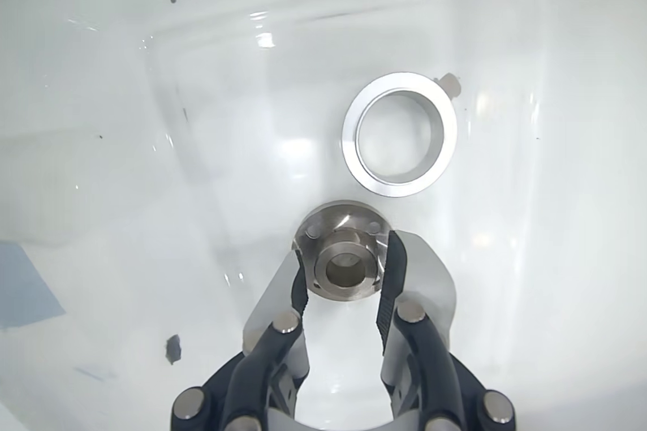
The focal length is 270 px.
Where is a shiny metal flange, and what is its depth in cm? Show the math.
Pixel: (340, 240)
Endpoints: (332, 299), (346, 201)
Size in the image = √((346 - 332)² + (299 - 201)²) = 99 px
True size ≈ 5.1 cm
Distance = focal length · true size / size in the image = 270 · 5.1 / 99 = 13.9 cm
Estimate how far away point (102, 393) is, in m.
0.19
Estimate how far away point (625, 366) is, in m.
0.22
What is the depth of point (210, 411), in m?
0.07
